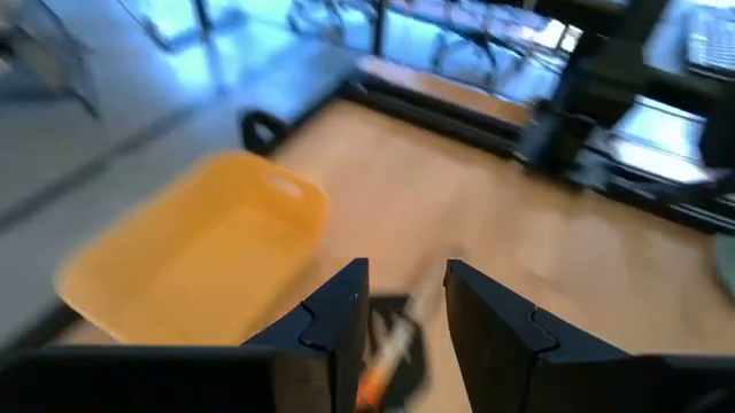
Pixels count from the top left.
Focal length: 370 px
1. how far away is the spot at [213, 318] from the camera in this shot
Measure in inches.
The depth is 13.8 in.
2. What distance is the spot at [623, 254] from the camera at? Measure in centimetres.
Its depth is about 45.9 cm.
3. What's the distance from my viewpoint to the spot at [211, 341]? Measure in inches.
13.2 in.
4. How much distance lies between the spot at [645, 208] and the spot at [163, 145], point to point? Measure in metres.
Somewhere around 1.945 m.
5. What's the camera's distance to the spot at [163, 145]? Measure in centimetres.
Close to 182.0 cm.
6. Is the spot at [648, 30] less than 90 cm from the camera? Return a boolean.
True
